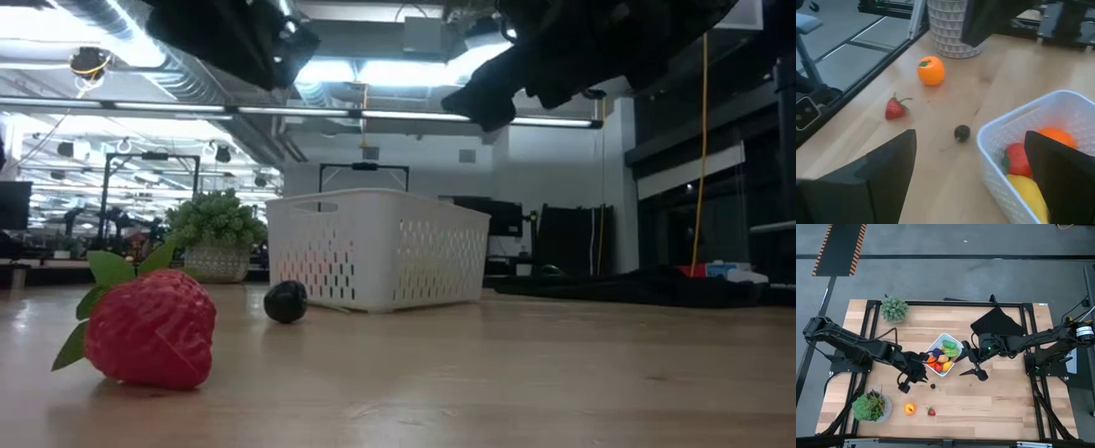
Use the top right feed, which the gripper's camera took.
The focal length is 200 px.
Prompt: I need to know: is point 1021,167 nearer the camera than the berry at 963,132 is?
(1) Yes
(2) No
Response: (1)

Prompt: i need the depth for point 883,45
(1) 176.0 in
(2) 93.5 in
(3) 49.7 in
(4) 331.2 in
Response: (2)

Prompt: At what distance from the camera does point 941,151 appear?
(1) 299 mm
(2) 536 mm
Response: (1)

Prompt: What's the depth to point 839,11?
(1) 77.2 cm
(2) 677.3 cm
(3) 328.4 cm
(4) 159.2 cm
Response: (3)

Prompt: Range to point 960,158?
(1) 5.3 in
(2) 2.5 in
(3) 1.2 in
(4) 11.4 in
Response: (4)

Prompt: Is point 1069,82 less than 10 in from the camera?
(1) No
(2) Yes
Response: (1)

